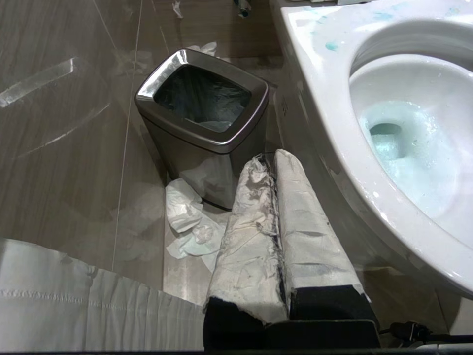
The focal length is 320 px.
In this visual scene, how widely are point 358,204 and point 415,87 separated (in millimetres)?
336

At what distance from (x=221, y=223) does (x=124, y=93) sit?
374mm

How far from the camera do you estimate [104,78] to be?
549 millimetres

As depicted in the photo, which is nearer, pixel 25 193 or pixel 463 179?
pixel 25 193

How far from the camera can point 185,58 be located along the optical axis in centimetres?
68.5

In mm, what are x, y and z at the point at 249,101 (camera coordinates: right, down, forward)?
(25, -156, 667)

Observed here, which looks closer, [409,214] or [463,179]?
[409,214]

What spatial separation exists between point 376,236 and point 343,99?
0.638ft

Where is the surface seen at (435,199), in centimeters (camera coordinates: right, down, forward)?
(33.4, 3.7, 53.7)

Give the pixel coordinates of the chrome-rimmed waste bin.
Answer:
(203, 130)

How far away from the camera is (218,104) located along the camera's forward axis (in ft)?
2.42

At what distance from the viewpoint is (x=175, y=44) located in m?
1.06

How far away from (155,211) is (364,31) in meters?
0.56

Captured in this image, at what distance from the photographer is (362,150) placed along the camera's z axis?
41.4cm

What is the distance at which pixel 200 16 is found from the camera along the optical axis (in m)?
0.98

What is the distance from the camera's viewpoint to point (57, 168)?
38.9 cm

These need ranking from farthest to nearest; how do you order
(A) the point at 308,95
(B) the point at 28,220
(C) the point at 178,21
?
(C) the point at 178,21
(A) the point at 308,95
(B) the point at 28,220

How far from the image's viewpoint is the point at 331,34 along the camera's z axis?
50.9 centimetres
